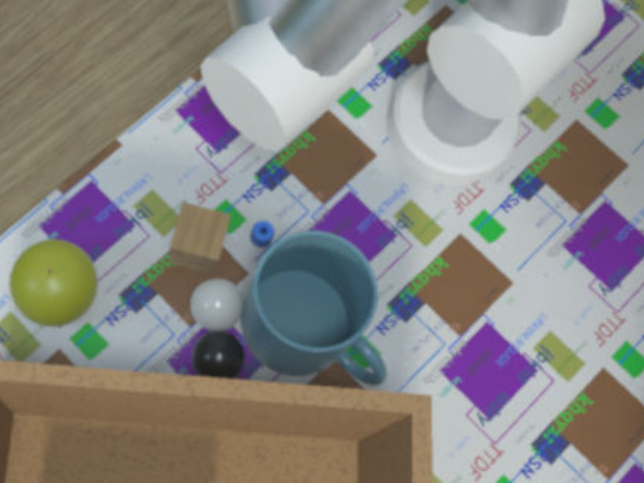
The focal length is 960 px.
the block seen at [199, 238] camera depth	76.8 centimeters
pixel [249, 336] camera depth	76.4 centimeters
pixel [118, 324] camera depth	77.6 centimeters
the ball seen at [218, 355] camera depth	74.0 centimeters
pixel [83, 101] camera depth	161.0 centimeters
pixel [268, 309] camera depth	79.8 centimeters
